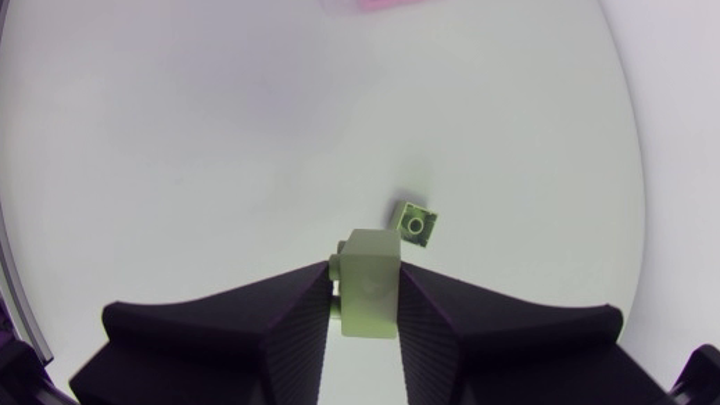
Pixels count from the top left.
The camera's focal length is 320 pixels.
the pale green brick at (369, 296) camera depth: 10.1cm.
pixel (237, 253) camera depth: 24.7cm.
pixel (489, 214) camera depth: 29.3cm.
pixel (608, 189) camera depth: 33.9cm.
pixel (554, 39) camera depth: 30.2cm.
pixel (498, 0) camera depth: 28.1cm.
